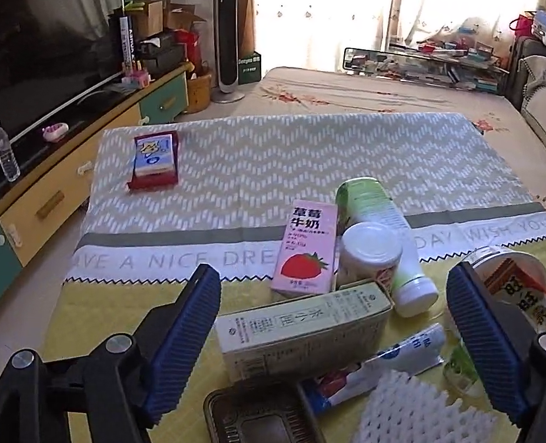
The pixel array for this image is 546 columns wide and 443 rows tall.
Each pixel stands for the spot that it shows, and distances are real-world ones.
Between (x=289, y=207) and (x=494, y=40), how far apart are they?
2.85 metres

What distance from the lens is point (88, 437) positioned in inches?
8.61

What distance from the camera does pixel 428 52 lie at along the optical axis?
2.31 metres

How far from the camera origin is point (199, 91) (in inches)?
90.45

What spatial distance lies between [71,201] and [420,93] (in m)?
2.12

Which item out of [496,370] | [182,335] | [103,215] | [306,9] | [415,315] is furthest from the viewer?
[306,9]

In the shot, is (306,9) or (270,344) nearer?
(270,344)

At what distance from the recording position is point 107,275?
1.137 feet

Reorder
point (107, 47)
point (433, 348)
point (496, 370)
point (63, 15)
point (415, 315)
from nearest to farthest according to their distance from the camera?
point (496, 370) → point (433, 348) → point (415, 315) → point (63, 15) → point (107, 47)

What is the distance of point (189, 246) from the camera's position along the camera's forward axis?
38.0cm

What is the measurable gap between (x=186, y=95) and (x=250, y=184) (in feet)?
6.33

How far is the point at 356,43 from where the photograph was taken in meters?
2.65

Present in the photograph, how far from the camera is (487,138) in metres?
1.64

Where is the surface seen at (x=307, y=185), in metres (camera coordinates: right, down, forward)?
(0.044, -0.046, 0.460)

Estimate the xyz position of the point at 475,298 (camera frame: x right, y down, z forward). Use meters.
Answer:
(0.056, 0.023, 0.089)

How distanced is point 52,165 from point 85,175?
0.18 metres

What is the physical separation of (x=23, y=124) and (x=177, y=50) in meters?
1.10

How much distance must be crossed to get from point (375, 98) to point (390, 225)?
1.95 meters

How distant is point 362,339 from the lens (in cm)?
24.3

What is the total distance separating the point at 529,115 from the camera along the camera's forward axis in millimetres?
1737

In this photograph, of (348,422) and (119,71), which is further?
(119,71)

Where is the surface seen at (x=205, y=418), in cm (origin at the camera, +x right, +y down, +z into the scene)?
(-5.0, 13.4, 21.8)

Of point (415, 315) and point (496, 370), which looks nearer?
point (496, 370)
